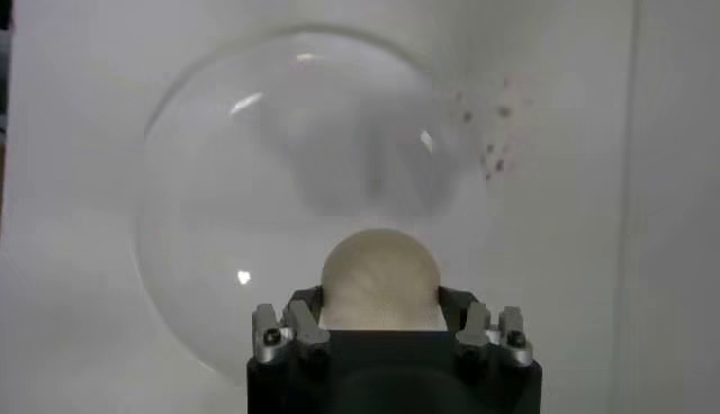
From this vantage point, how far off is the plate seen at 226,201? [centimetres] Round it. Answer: 33 centimetres
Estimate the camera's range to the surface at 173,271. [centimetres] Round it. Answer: 31 centimetres
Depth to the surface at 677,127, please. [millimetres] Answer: 415 millimetres
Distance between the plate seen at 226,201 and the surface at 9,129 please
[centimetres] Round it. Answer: 18 centimetres
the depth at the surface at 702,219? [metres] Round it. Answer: 0.43 metres
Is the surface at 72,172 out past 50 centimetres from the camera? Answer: no
